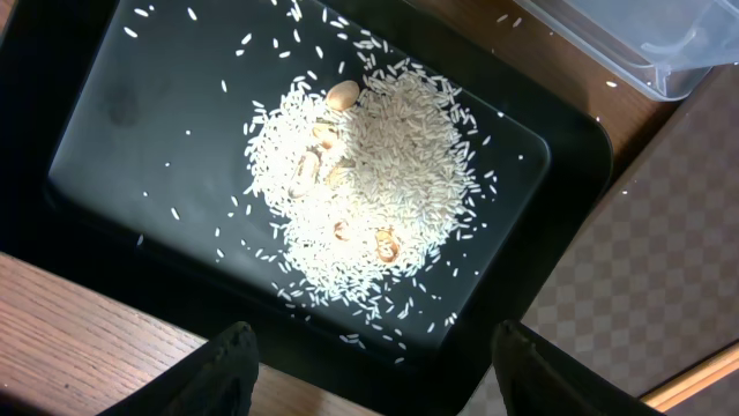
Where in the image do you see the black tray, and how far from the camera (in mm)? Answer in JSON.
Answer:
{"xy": [127, 127], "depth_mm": 200}

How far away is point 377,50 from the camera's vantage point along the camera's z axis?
0.666 ft

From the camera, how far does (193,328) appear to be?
183 mm

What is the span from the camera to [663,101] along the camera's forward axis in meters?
0.221

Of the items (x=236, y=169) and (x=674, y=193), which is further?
(x=674, y=193)

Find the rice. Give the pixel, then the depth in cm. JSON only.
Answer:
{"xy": [370, 173], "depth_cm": 21.2}

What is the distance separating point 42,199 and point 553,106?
27.5cm

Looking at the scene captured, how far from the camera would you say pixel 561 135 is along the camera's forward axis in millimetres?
207

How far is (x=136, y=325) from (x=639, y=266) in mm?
316

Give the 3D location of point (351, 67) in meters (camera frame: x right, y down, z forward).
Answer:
(-0.011, -0.077, 0.203)

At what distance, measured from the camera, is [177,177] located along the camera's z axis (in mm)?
207

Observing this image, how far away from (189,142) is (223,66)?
4.5 cm

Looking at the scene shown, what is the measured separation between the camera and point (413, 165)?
0.214 m

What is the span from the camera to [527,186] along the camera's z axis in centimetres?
22.4

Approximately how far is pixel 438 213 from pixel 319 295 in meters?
0.087

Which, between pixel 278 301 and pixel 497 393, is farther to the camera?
pixel 497 393

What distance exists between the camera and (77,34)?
182 millimetres

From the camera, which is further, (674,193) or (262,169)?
(674,193)

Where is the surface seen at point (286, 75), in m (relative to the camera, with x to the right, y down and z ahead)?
(-0.046, -0.072, 0.202)
